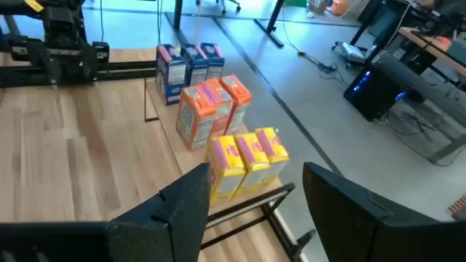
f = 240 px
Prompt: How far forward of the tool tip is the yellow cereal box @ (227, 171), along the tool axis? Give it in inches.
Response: Estimated 8.5 inches.

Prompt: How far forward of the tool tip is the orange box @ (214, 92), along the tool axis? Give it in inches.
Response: Estimated 14.7 inches.

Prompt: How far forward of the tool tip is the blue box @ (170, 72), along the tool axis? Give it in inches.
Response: Estimated 16.6 inches.

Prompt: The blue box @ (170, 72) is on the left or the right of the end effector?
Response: I'd say left.

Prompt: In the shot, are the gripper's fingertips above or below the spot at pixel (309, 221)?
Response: The gripper's fingertips appear above the spot at pixel (309, 221) in the shot.

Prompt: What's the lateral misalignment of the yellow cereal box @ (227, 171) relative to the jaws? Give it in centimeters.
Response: Estimate: 2.5 centimeters left.

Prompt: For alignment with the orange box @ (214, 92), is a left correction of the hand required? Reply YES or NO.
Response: YES

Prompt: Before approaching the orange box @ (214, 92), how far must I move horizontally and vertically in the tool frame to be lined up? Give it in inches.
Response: The gripper should go 2.2 inches left and 1.4 inches down.

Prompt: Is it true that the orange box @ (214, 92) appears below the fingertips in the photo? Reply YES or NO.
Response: NO.

